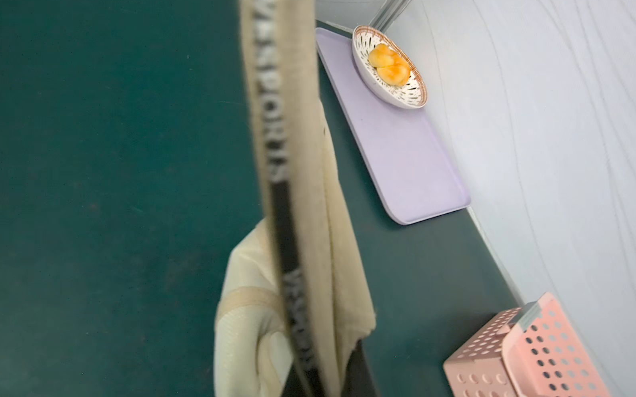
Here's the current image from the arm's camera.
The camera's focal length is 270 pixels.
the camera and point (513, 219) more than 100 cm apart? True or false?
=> False.
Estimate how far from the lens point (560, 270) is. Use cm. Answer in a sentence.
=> Relative to the camera, point (560, 270) sits at a depth of 47.9 cm.
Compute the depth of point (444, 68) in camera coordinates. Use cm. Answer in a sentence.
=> Point (444, 68) sits 56.8 cm from the camera.
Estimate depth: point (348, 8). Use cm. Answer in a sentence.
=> From the lens, point (348, 8) is about 55.7 cm away.
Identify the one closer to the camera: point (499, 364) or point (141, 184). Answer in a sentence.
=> Comparing point (499, 364) with point (141, 184), the nearer to the camera is point (141, 184).
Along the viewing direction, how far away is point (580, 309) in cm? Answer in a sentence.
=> Measured from the camera, point (580, 309) is 46.2 cm away.
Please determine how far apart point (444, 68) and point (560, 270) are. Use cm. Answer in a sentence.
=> Point (560, 270) lies at a distance from point (444, 68) of about 42.7 cm.
